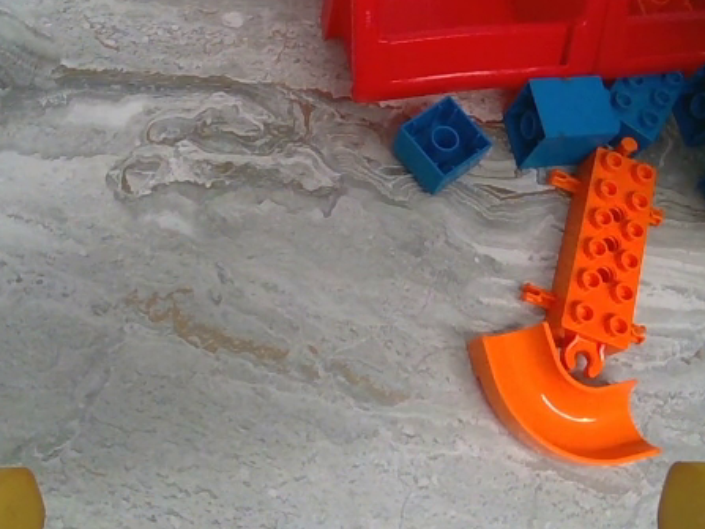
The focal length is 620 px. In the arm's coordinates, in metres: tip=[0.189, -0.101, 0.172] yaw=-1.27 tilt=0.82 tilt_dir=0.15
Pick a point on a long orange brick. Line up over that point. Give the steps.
Long orange brick: pixel (608, 251)
Spot straight below the gripper: (280, 501)
Error right in the picture ≈ 0.144 m
Error up in the picture ≈ 0.106 m
Picture right, in the arm's axes = (cos(yaw), sin(yaw)) = (cos(-1.27), sin(-1.27)) = (0.296, -0.955)
Picture up, in the arm's axes = (-sin(yaw), cos(yaw)) = (0.955, 0.296)
Move = error right × picture right + error up × picture up = 0.144 × (0.296, -0.955) + 0.106 × (0.955, 0.296) = (0.144, -0.106) m
Target = tip + move = (0.189, -0.101) + (0.144, -0.106) = (0.333, -0.207) m
Distance to move = √(0.144² + (-0.106)²) = 0.179 m
Lined up to begin with (within 0.02 m)? 0.179 ≥ 0.02, so no
